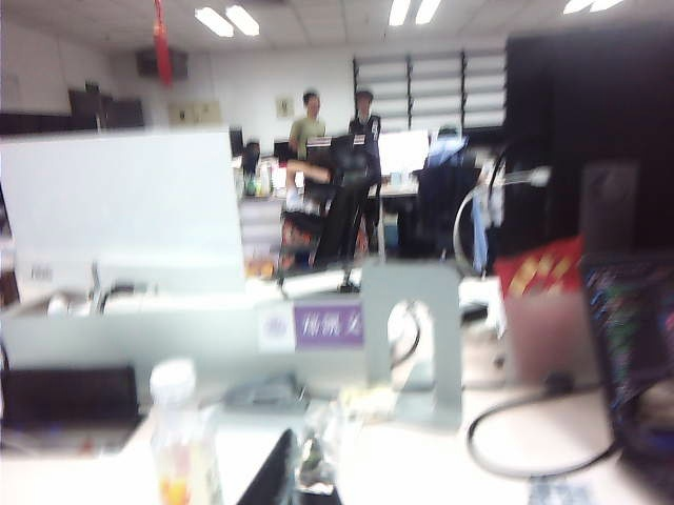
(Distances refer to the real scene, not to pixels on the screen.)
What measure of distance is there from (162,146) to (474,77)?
18.178ft

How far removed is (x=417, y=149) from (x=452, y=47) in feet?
7.151

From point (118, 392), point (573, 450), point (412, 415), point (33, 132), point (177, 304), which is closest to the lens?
point (573, 450)

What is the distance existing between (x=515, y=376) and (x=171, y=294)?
64.3 centimetres

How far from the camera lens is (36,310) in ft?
3.788

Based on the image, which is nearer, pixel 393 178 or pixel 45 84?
pixel 393 178

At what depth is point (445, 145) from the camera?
3.675m

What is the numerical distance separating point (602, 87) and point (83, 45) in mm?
6655

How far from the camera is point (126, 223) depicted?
36.82 inches

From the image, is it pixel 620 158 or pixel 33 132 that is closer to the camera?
pixel 620 158

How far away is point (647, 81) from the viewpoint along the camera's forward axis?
78.9 cm

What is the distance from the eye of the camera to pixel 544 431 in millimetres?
672

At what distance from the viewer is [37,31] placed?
5.353 m

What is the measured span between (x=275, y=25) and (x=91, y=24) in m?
2.027

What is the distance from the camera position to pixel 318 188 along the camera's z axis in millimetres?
3102

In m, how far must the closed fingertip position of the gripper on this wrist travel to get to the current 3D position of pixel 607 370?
0.617

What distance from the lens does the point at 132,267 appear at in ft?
3.092

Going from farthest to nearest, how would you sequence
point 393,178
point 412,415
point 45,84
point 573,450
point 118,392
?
point 45,84
point 393,178
point 118,392
point 412,415
point 573,450

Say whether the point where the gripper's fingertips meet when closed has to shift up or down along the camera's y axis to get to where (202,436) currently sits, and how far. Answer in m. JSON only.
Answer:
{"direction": "down", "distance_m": 0.146}

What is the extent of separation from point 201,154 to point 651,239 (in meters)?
0.793

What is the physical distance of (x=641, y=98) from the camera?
794mm

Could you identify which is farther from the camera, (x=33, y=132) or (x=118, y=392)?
(x=33, y=132)

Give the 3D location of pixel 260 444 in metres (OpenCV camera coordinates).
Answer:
(-0.116, 0.272, 0.675)

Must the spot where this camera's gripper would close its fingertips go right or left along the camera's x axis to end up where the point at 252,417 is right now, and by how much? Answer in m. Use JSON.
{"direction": "left", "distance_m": 0.132}

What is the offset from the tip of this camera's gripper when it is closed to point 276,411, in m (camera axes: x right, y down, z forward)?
(-0.096, 0.216, 0.658)

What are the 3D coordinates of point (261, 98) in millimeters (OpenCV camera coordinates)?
(-1023, -1922, 6037)

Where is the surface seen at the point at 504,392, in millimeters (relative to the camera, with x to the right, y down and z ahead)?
(261, 230, 776)
